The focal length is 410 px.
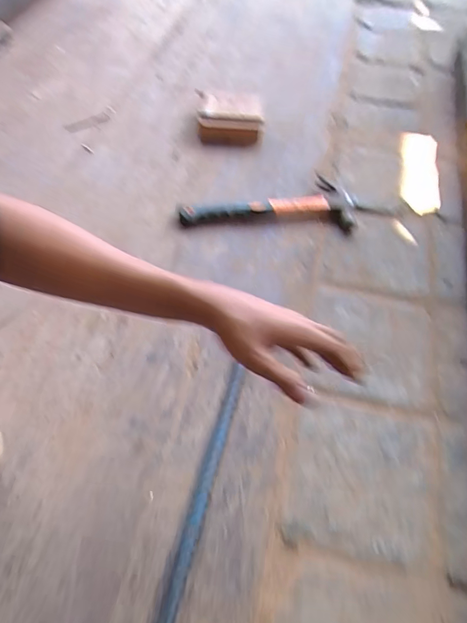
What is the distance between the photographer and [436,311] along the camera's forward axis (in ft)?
2.242

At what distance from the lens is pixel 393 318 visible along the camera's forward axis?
26.72 inches

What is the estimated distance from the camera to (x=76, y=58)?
1109 millimetres

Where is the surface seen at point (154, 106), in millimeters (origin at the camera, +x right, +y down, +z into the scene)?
(-203, -527, 1051)

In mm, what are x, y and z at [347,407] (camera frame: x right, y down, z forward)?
(163, 137, 582)

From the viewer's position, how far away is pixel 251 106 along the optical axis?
3.066 feet

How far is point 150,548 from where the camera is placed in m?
0.478

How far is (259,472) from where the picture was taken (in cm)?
53.5

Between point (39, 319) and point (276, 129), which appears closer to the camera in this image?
point (39, 319)

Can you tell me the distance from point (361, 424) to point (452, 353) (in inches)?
7.79

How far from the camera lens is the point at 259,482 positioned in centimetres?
52.8

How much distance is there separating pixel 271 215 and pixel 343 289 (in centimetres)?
20.1

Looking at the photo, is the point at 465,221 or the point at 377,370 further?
the point at 465,221

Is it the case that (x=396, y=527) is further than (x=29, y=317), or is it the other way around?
(x=29, y=317)

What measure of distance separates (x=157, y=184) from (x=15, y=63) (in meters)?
0.581

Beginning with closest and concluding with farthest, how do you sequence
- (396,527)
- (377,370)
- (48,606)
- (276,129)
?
1. (48,606)
2. (396,527)
3. (377,370)
4. (276,129)

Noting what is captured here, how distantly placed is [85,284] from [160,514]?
308 millimetres

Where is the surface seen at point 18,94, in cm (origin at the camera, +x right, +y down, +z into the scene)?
(-52.6, -53.0, 100.0)

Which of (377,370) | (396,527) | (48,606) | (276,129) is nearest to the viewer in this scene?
(48,606)

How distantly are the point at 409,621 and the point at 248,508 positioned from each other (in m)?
0.208

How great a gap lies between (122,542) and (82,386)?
0.719ft

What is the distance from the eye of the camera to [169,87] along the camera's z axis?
3.587 feet

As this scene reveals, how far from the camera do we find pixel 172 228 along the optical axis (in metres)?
0.798
